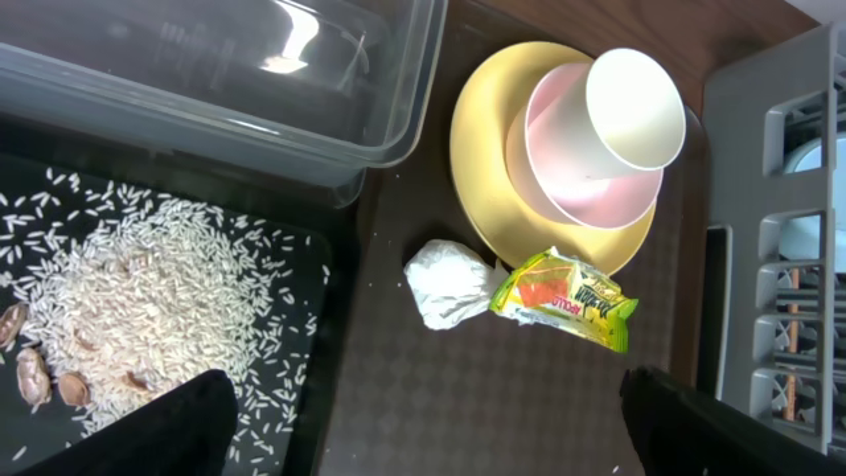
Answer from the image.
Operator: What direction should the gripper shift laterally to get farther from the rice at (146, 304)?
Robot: right
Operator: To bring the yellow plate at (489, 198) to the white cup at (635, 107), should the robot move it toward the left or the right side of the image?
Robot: right
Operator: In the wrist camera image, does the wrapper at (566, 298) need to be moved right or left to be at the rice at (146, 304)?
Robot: left
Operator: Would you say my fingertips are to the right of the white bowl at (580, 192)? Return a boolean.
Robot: false
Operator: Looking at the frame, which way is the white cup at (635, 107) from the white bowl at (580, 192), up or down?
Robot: up
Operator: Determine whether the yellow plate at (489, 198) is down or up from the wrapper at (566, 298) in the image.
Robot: up
